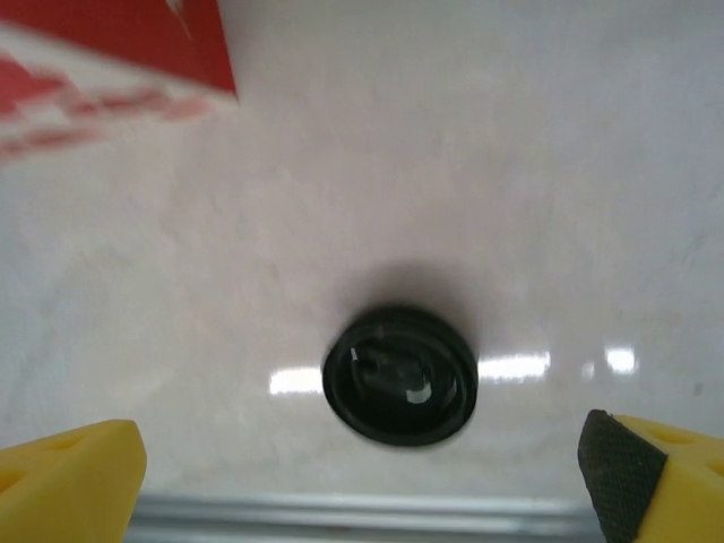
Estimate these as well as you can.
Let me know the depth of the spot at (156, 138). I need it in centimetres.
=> ~29.9 cm
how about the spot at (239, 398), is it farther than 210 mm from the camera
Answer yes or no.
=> yes
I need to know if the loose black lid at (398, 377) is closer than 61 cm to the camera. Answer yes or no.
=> yes
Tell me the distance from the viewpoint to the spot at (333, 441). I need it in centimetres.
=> ~31.5 cm
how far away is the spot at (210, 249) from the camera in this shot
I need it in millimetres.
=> ~307 mm
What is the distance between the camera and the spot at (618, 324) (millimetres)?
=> ~244 mm
